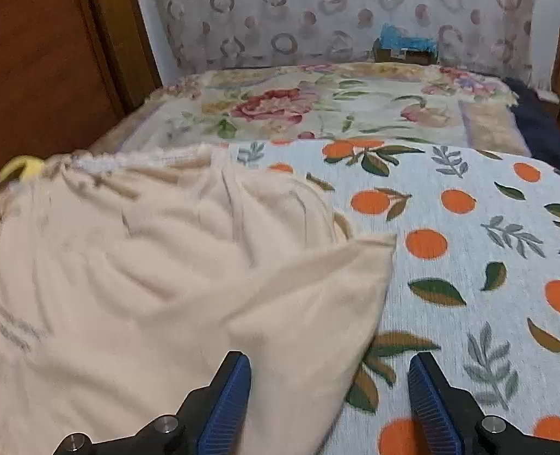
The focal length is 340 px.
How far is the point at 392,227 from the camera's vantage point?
0.161 m

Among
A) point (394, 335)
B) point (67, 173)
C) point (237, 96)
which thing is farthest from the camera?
point (237, 96)

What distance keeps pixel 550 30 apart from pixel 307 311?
81.74 inches

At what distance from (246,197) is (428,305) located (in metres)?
0.116

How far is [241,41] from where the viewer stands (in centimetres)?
179.0

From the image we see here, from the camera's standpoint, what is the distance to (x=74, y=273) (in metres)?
0.191

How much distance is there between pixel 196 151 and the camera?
255 millimetres

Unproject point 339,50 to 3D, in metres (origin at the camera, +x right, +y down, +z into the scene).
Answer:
(0.292, -1.009, 1.691)

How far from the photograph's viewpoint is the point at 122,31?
4.979ft

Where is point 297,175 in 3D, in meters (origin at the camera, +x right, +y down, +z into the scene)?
(0.010, -0.031, 0.201)

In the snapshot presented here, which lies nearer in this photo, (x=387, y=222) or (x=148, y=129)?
(x=387, y=222)

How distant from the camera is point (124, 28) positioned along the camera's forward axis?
1534mm

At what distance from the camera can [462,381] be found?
10.1 centimetres

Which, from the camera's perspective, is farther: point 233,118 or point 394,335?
point 233,118

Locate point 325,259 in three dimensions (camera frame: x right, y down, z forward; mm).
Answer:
(21, 15, 152)

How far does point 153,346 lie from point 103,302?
5.0 cm

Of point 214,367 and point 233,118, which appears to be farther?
point 233,118

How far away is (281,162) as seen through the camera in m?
0.220

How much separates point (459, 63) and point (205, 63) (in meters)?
1.502

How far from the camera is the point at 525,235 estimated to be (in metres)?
0.143

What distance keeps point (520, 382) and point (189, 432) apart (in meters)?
0.117

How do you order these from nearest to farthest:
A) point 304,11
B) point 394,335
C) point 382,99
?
1. point 394,335
2. point 382,99
3. point 304,11

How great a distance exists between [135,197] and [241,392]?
0.173 m
